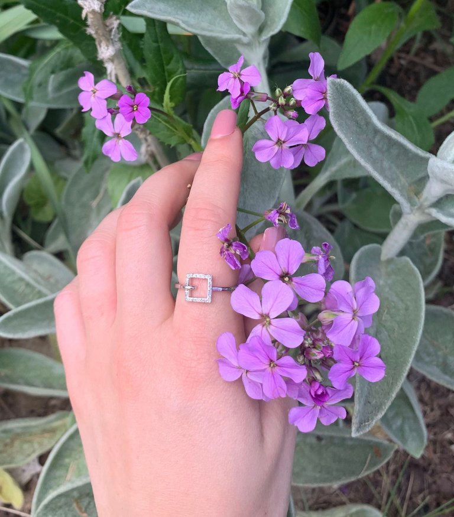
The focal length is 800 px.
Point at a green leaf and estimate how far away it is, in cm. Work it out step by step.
Location: (389, 329)
Edges: (367, 430), (394, 258)
Span in pixels = sqrt((394 - 367)^2 + (430 - 258)^2) = 174 px
Real span ≈ 6.6 cm
Depth = focal length * real span / span in pixels = 800 * 6.6 / 174 = 30.3 cm
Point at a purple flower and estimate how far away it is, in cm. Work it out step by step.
Location: (269, 312)
Edges: (238, 285), (301, 341)
Span in pixels = sqrt((301 - 238)^2 + (341 - 285)^2) = 84 px
Real span ≈ 2.4 cm
Depth = focal length * real span / span in pixels = 800 * 2.4 / 84 = 22.9 cm
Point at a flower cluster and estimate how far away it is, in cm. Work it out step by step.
Location: (300, 340)
Edges: (269, 212), (324, 425)
Span in pixels = sqrt((324 - 269)^2 + (425 - 212)^2) = 220 px
Real span ≈ 6.5 cm
Depth = focal length * real span / span in pixels = 800 * 6.5 / 220 = 23.6 cm
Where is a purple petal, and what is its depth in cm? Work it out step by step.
Location: (289, 255)
Edges: (288, 239), (291, 274)
Span in pixels = sqrt((291 - 288)^2 + (274 - 239)^2) = 35 px
Real span ≈ 1.0 cm
Depth = focal length * real span / span in pixels = 800 * 1.0 / 35 = 22.9 cm
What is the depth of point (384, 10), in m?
0.33
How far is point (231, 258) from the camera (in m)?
0.23
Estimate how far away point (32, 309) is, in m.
0.36
